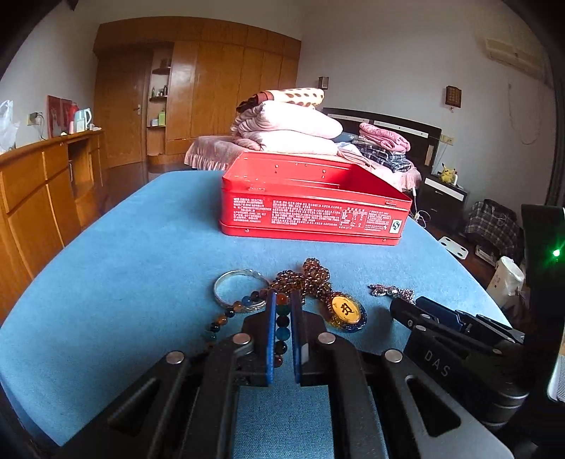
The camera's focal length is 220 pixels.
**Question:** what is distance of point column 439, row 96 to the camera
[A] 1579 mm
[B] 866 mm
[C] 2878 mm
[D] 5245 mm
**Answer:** [A]

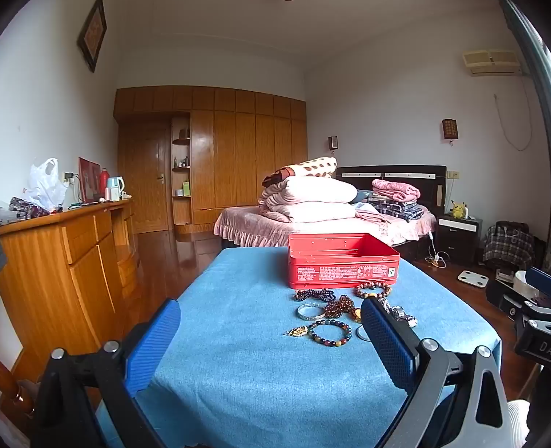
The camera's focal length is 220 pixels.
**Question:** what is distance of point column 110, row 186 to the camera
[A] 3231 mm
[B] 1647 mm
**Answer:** [B]

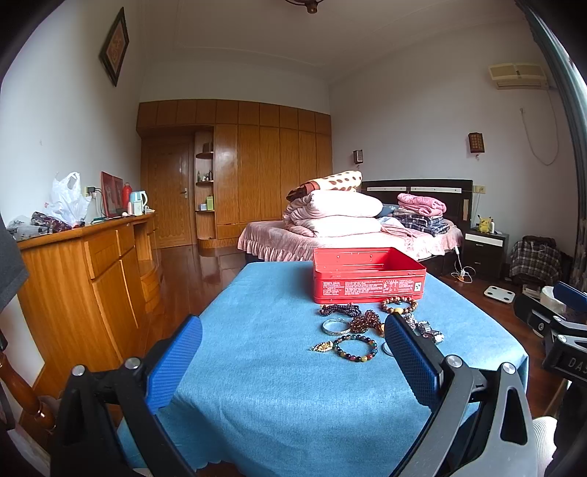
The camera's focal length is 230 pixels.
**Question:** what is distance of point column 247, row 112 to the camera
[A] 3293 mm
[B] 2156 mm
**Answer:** [A]

